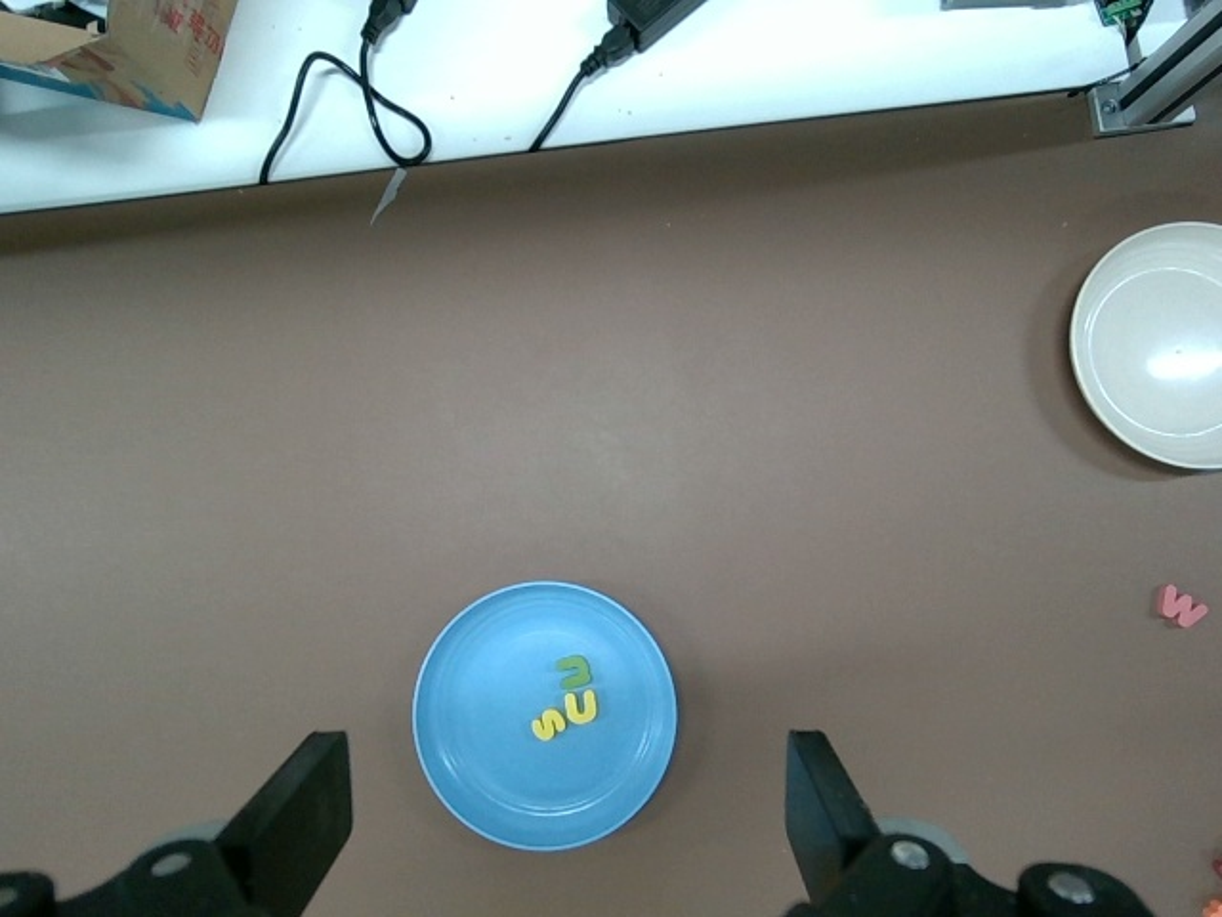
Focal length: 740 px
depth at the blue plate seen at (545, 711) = 57.0 centimetres
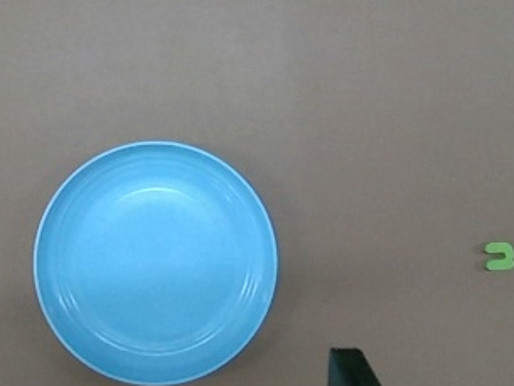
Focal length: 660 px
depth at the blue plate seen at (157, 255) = 55.0 centimetres
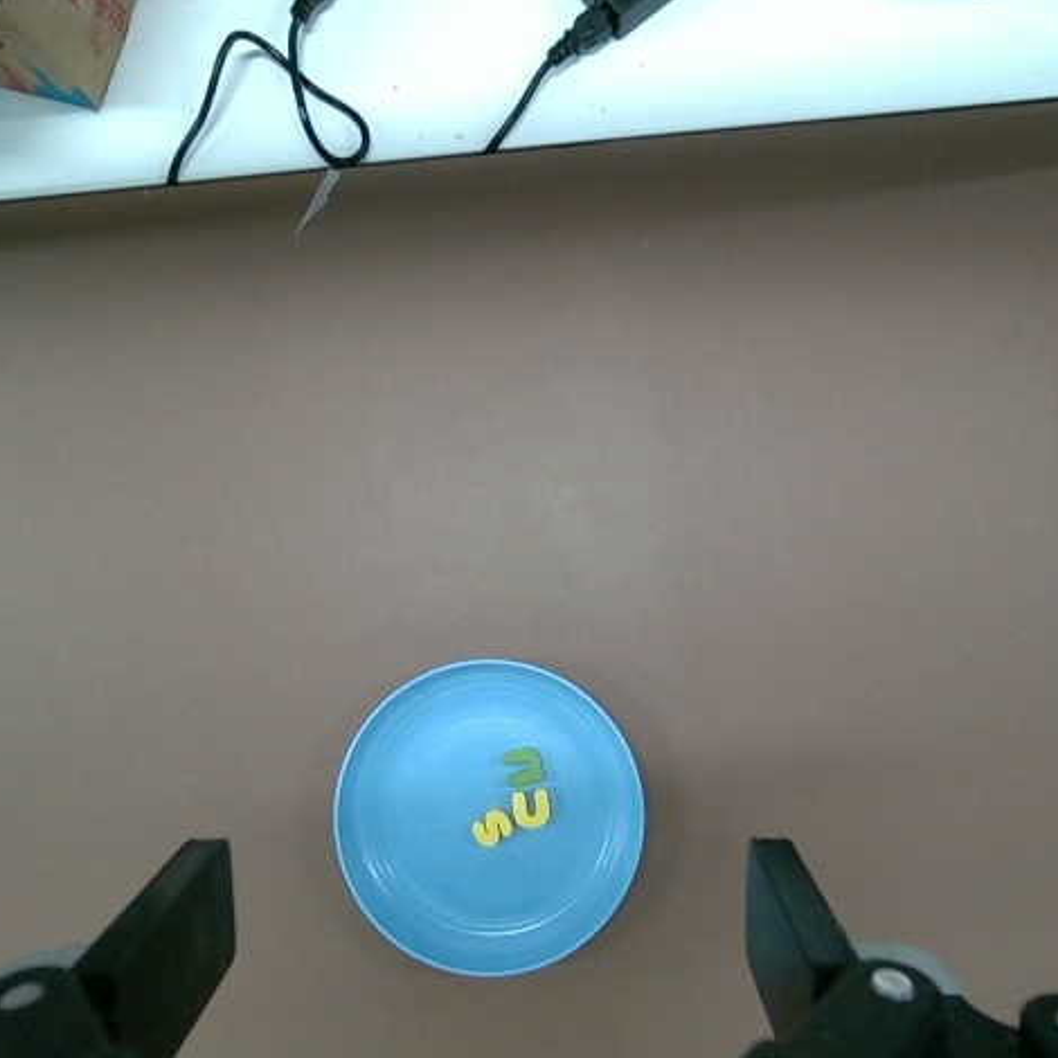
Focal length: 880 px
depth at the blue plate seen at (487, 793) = 57.4 centimetres
